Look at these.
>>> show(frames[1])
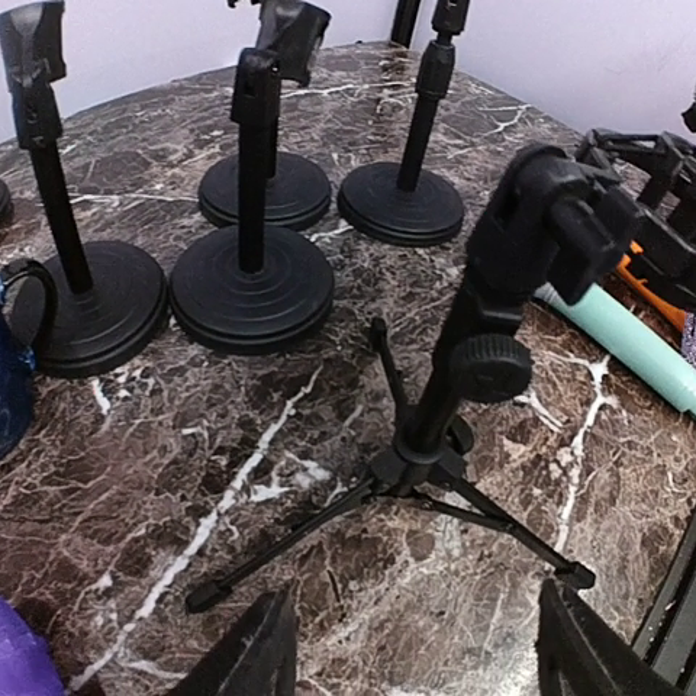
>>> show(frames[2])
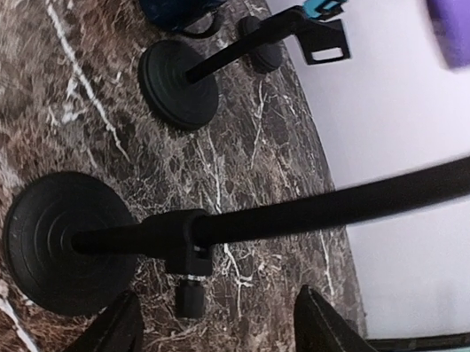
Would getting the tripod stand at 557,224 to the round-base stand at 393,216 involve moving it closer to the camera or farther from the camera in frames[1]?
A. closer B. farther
B
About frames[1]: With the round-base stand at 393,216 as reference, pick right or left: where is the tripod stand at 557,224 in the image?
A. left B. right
B
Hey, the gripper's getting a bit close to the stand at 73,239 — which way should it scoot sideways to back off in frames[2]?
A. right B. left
A
